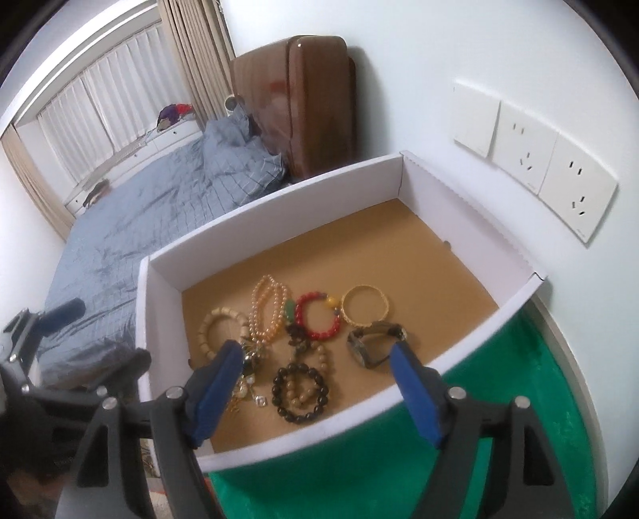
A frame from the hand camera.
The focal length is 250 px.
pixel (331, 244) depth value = 40.6 centimetres
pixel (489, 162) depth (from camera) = 24.9 centimetres
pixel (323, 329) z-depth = 32.3 centimetres
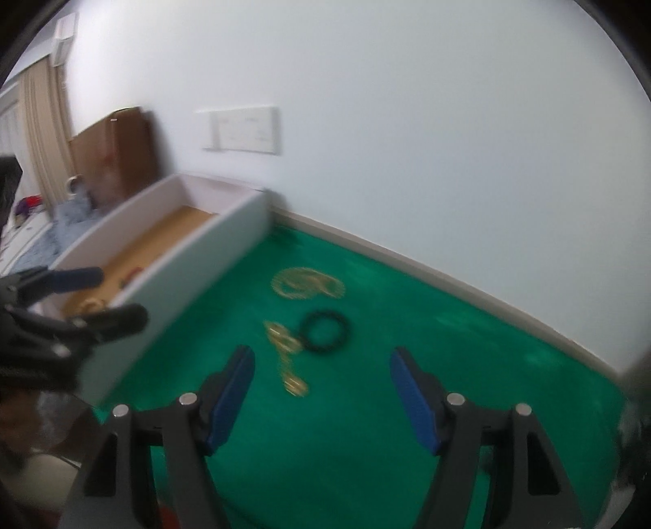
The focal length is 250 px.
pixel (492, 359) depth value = 31.4 centimetres
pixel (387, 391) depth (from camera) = 29.5 centimetres
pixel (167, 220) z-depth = 54.8 centimetres
